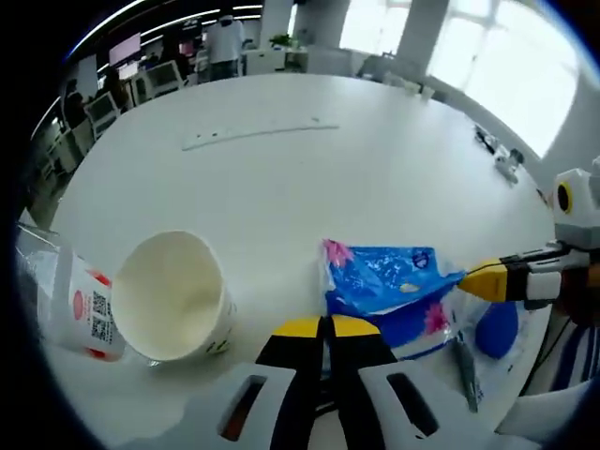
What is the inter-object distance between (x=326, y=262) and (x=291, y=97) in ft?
1.619

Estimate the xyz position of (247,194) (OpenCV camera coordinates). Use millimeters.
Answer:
(-84, -43, 218)

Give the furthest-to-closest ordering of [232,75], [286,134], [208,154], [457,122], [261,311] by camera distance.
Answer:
[232,75], [457,122], [286,134], [208,154], [261,311]

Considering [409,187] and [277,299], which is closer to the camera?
[277,299]

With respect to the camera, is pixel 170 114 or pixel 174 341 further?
pixel 170 114

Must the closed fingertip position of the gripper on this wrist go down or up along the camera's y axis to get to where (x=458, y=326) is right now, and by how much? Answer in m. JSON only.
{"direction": "down", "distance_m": 0.048}

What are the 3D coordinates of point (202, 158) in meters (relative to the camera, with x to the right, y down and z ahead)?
(-0.176, -0.109, 0.248)

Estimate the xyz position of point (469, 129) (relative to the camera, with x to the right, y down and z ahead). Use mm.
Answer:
(780, -528, 713)

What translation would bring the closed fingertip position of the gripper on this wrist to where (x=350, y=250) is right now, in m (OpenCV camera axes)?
(0.028, -0.035, 0.036)

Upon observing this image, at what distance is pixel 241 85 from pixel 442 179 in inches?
25.92

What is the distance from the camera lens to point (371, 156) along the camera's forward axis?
0.305m

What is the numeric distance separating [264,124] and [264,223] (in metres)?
0.237

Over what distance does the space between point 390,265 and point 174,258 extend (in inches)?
6.26

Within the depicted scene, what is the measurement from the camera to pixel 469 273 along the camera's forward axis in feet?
0.444

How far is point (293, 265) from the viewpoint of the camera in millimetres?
177

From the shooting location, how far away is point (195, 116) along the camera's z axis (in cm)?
33.8

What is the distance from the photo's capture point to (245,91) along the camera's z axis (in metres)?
0.459

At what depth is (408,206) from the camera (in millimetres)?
247

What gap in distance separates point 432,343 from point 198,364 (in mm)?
197

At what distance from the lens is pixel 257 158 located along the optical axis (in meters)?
0.259

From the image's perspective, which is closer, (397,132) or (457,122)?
(397,132)

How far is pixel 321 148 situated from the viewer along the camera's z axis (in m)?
0.294

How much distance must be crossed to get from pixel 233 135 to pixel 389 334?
354 millimetres

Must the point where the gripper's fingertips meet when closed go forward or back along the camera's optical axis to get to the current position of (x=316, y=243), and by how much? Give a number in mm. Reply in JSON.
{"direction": "forward", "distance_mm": 69}

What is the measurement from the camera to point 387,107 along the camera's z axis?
523mm

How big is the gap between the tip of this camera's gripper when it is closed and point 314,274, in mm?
52

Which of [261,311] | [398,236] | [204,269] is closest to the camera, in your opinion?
[204,269]
